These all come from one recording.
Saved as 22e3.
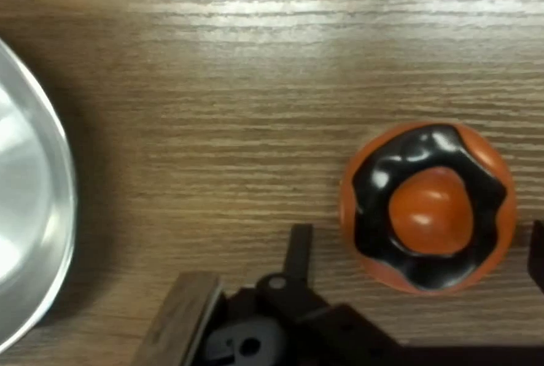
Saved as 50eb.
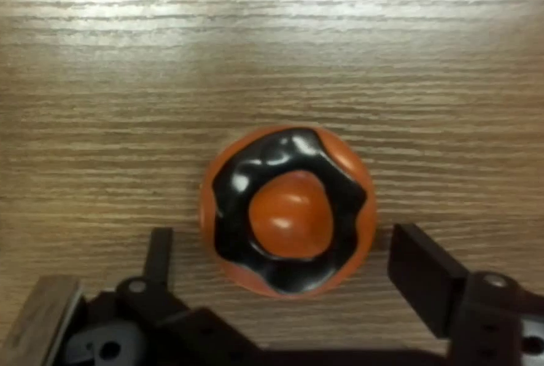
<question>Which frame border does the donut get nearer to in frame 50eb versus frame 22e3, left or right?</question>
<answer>left</answer>
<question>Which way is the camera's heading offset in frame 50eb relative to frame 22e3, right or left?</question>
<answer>right</answer>
